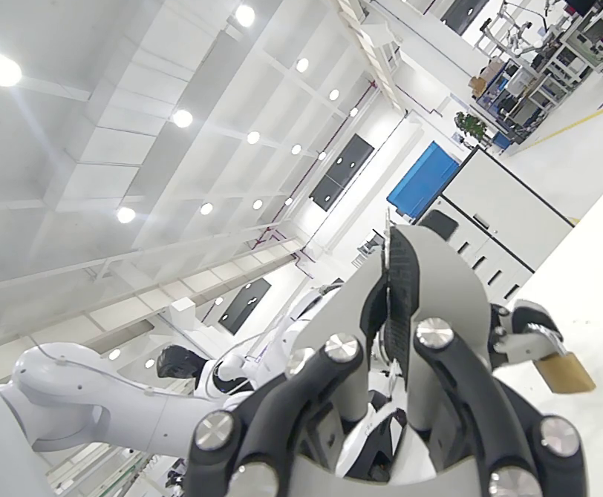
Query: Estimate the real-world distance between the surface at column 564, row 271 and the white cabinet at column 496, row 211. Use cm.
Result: 170 cm
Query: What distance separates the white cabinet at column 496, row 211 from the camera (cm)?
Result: 195 cm
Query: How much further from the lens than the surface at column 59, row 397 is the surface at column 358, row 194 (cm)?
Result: 629 cm
